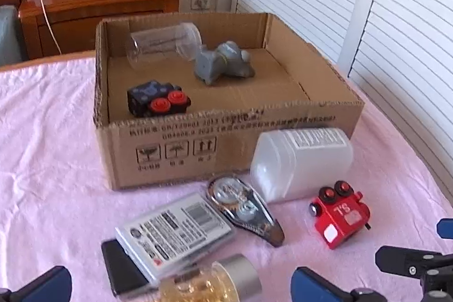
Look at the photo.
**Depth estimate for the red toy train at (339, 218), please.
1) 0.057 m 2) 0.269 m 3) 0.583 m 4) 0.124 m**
2) 0.269 m

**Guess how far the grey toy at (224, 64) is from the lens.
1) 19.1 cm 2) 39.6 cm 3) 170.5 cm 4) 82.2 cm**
2) 39.6 cm

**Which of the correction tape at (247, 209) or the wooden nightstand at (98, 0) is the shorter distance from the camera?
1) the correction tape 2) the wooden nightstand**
1) the correction tape

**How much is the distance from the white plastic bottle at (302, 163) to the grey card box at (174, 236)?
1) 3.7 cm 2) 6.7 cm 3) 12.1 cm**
3) 12.1 cm

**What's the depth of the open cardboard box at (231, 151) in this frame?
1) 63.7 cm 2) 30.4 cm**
2) 30.4 cm

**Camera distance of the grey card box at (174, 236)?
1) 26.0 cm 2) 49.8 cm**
1) 26.0 cm

